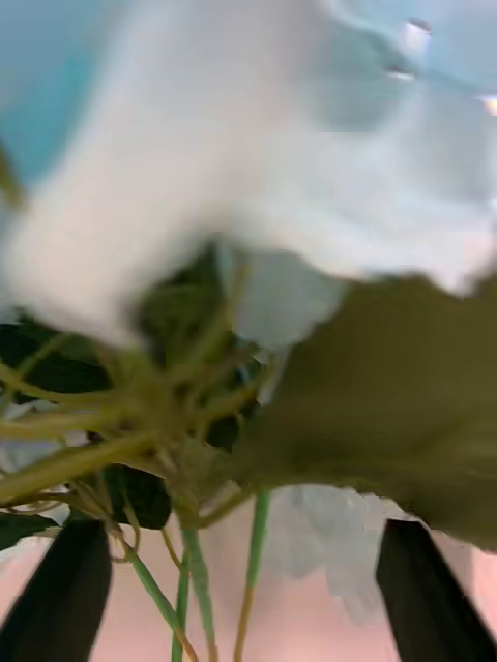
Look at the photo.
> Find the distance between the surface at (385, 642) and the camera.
About 19.6 centimetres from the camera.
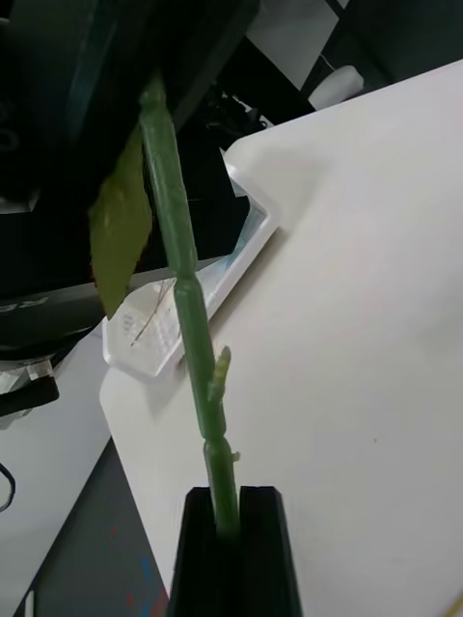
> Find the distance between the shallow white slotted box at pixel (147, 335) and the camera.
About 74.8 centimetres from the camera.
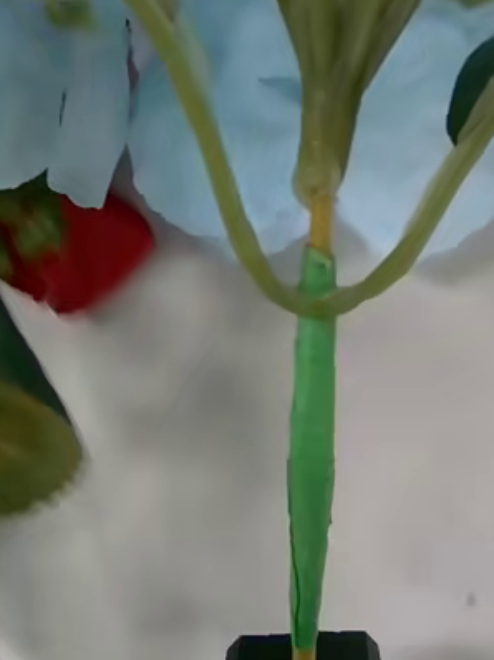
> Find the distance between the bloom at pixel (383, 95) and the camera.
About 12.0 centimetres from the camera.
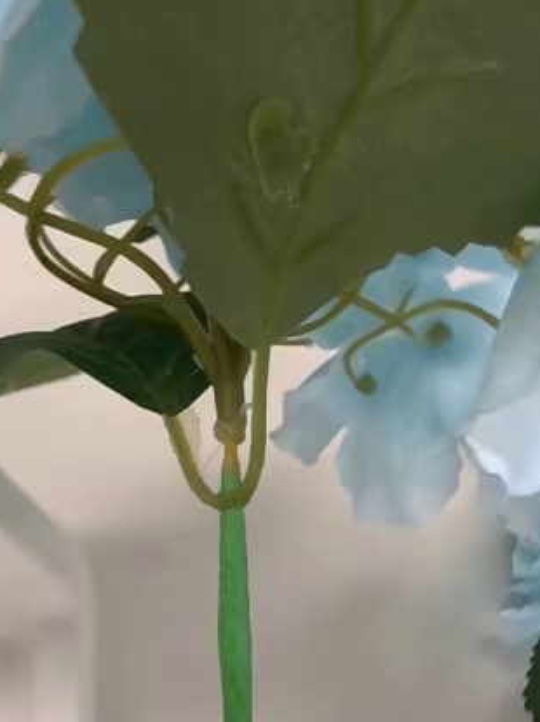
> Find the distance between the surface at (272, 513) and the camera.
About 28.1 centimetres from the camera.
